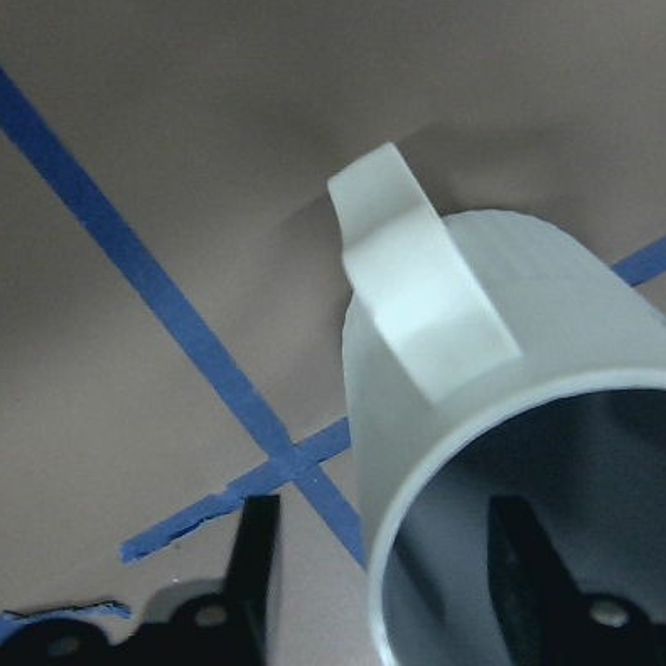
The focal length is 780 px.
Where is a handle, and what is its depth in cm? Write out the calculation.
Location: (427, 304)
Edge pixels: (363, 304), (456, 246)
Size in pixels = √((456 − 363)² + (304 − 246)²) = 110 px
Real size ≈ 1.8 cm
Distance = focal length × real size ÷ size in pixels = 780 × 1.8 ÷ 110 = 12.8 cm
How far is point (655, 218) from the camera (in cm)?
21.4
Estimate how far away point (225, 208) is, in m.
0.206
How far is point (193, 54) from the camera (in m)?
0.192
